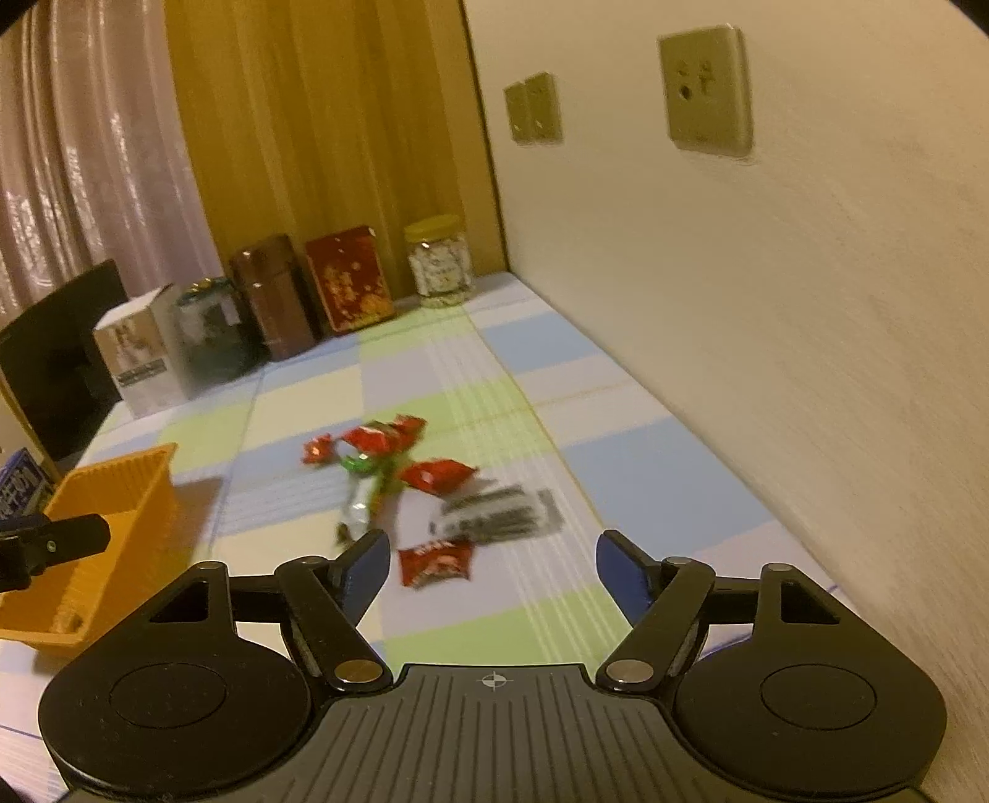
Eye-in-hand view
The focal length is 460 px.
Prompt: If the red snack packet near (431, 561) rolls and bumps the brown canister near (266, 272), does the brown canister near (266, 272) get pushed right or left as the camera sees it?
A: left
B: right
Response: A

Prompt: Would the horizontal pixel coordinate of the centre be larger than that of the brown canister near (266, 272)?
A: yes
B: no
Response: A

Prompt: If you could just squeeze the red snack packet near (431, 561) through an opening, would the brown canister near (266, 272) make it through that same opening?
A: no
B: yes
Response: A

